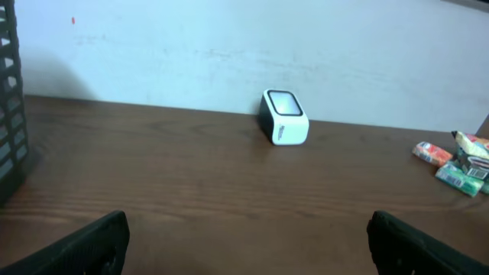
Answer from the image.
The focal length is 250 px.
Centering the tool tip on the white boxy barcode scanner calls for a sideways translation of 7.6 centimetres to the right.
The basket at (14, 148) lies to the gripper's left.
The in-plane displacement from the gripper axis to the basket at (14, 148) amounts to 27.1 centimetres to the left and 6.5 centimetres down.
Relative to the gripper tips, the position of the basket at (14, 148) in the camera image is higher.
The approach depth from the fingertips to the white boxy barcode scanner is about 41.0 centimetres.
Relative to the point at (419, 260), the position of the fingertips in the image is higher.
